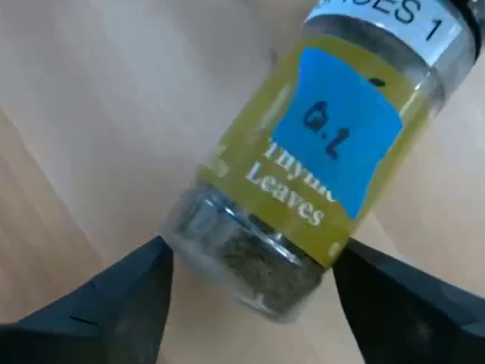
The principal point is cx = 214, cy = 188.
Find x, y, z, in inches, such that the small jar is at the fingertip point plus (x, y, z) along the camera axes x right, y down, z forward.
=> (0.3, -0.9, -1.1)
